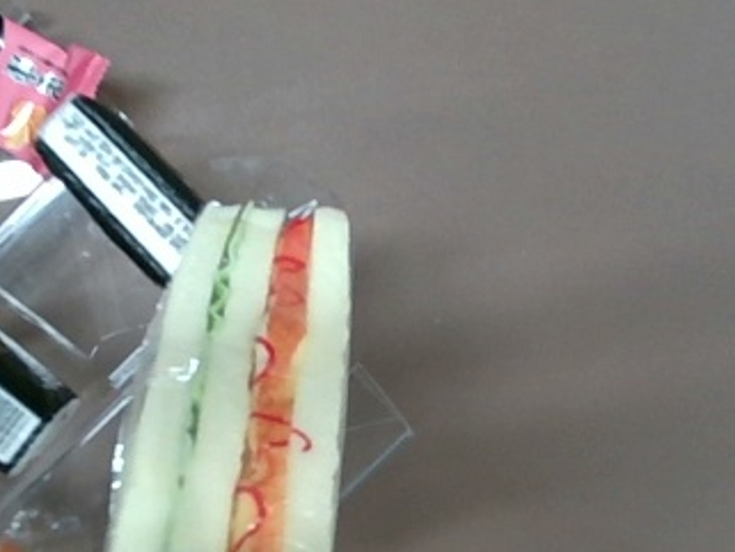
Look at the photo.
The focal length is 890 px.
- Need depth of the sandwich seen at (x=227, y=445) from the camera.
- About 8.5 inches.
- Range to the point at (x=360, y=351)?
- The camera is 17.2 inches from the point at (x=360, y=351).
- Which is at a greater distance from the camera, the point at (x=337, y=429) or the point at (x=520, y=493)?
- Probably the point at (x=520, y=493).
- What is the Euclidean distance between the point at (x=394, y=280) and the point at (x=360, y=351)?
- I'd say 1.5 inches.
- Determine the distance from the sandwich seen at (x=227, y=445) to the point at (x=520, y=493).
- I get 10.4 inches.
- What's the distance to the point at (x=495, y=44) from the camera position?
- The camera is 17.4 inches from the point at (x=495, y=44).
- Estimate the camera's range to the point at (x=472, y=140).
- Roughly 17.4 inches.
